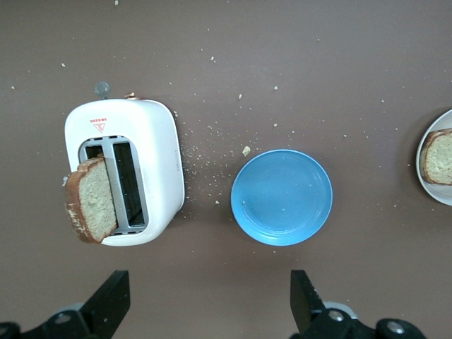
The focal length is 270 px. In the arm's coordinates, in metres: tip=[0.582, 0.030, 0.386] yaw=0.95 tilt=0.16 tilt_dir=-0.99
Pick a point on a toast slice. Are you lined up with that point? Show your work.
Toast slice: at (90, 207)
Spot straight below the gripper: (234, 156)
Offset right in the picture ≈ -0.180 m
Offset up in the picture ≈ -0.025 m
Picture right, in the arm's axes = (cos(yaw), sin(yaw)) = (cos(0.95), sin(0.95)) = (0.582, 0.813)
Picture up, in the arm's axes = (-sin(yaw), cos(yaw)) = (-0.813, 0.582)
Move = offset right * picture right + offset up * picture up = -0.180 * (0.582, 0.813) + (-0.025) * (-0.813, 0.582) = (-0.084, -0.161) m
Goal = tip + move = (0.582, 0.030) + (-0.084, -0.161) = (0.498, -0.131) m
Length of the move = sqrt((-0.084)^2 + (-0.161)^2) = 0.182 m
Lined up (within 0.02 m)? 0.182 >= 0.02, so no
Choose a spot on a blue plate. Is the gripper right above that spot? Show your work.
Blue plate: at (281, 197)
Spot straight below the gripper: (234, 156)
Offset right in the picture ≈ 0.093 m
Offset up in the picture ≈ -0.082 m
Picture right, in the arm's axes = (cos(yaw), sin(yaw)) = (cos(0.95), sin(0.95)) = (0.582, 0.813)
Picture up, in the arm's axes = (-sin(yaw), cos(yaw)) = (-0.813, 0.582)
Move = offset right * picture right + offset up * picture up = 0.093 * (0.582, 0.813) + (-0.082) * (-0.813, 0.582) = (0.121, 0.028) m
Goal = tip + move = (0.582, 0.030) + (0.121, 0.028) = (0.703, 0.058) m
Length of the move = sqrt(0.121^2 + 0.028^2) = 0.124 m
Lined up (within 0.02 m)? 0.124 >= 0.02, so no
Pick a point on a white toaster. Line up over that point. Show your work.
White toaster: at (134, 132)
Spot straight below the gripper: (234, 156)
Offset right in the picture ≈ -0.135 m
Offset up in the picture ≈ 0.066 m
Picture right, in the arm's axes = (cos(yaw), sin(yaw)) = (cos(0.95), sin(0.95)) = (0.582, 0.813)
Picture up, in the arm's axes = (-sin(yaw), cos(yaw)) = (-0.813, 0.582)
Move = offset right * picture right + offset up * picture up = -0.135 * (0.582, 0.813) + 0.066 * (-0.813, 0.582) = (-0.132, -0.071) m
Goal = tip + move = (0.582, 0.030) + (-0.132, -0.071) = (0.450, -0.041) m
Length of the move = sqrt((-0.132)^2 + (-0.071)^2) = 0.150 m
Already lined up (within 0.02 m)? 0.150 >= 0.02, so no
